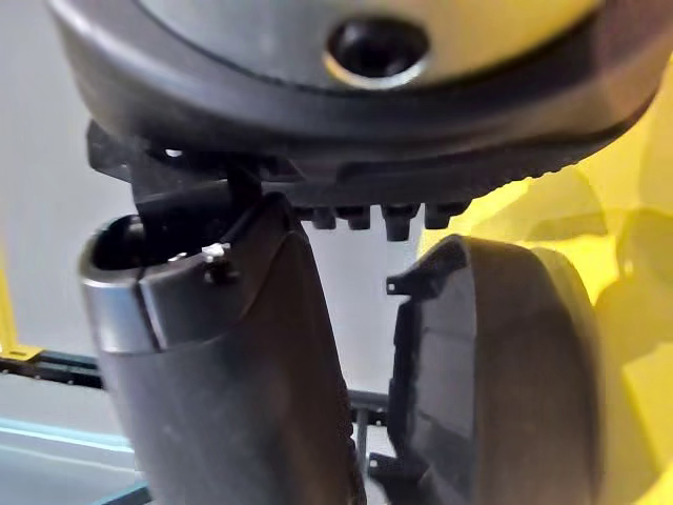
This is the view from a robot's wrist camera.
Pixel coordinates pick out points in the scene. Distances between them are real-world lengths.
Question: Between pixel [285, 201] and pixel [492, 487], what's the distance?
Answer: 4.2 inches.

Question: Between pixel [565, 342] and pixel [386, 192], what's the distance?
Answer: 3.0 inches.

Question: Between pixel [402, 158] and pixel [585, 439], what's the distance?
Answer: 4.2 inches.

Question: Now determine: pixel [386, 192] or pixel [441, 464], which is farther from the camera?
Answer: Pixel [441, 464].

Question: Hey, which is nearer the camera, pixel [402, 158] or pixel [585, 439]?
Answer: Pixel [402, 158].

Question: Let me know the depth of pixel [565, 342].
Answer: 4.0 inches.

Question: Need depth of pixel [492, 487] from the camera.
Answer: 3.9 inches.

